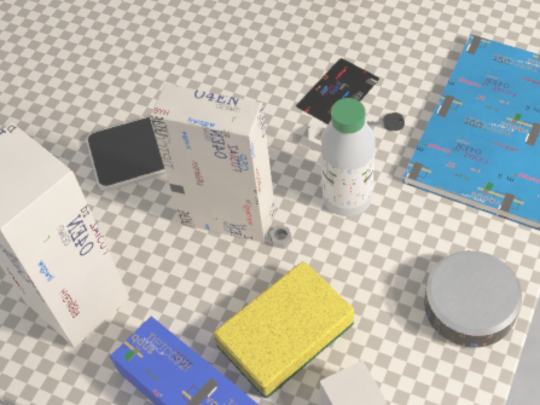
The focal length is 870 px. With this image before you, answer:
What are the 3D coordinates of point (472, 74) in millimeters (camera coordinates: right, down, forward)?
(220, -139, 931)

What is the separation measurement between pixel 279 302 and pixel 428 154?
0.750 feet

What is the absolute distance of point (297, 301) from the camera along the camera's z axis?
0.778 metres

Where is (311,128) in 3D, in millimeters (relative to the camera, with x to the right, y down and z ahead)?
(43, -77, 904)

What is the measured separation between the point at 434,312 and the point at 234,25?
0.434 metres

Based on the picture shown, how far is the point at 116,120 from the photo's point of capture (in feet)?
3.101

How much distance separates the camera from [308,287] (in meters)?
0.785

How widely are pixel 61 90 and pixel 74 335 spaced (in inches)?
12.28

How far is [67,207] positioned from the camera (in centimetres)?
67.3

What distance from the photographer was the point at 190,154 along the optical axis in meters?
0.754

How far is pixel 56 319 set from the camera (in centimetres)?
75.4

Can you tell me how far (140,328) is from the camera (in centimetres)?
76.6

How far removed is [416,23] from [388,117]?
0.146m

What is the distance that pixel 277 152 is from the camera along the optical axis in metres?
0.907
